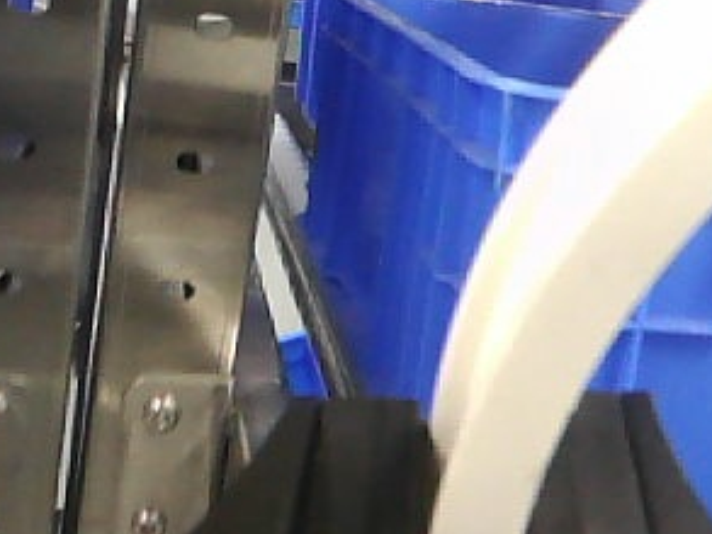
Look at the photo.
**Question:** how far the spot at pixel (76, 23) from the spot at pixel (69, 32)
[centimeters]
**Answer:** about 0.4 cm

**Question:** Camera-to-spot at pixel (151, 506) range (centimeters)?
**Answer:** about 48.4 cm

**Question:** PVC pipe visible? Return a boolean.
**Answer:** true

